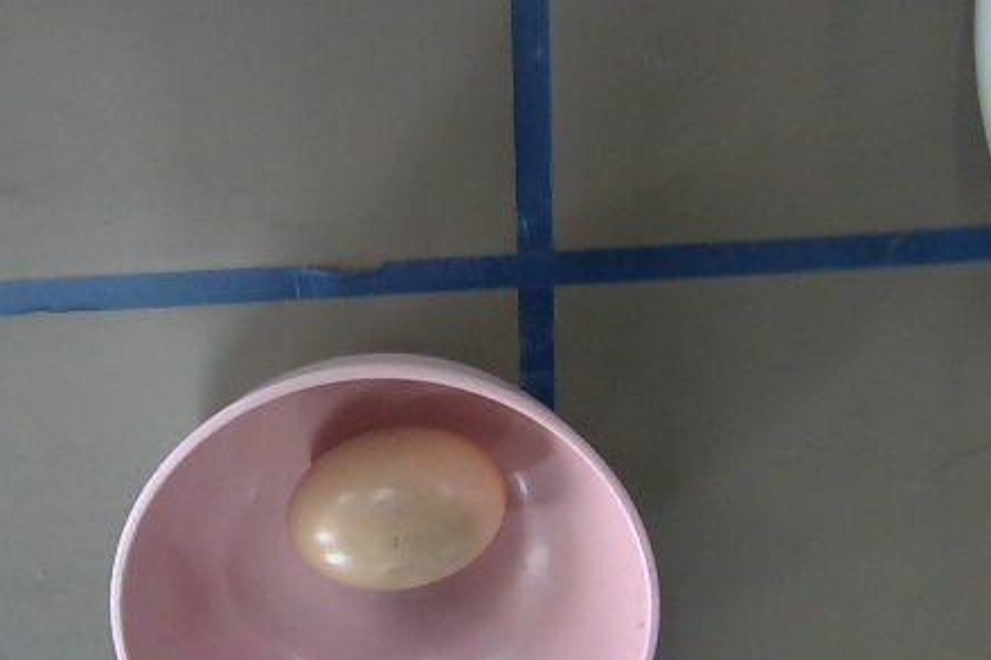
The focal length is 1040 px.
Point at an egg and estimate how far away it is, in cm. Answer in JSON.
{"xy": [395, 510], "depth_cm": 26.9}
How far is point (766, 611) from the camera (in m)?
0.318
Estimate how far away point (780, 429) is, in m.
0.300
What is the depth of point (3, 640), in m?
0.319
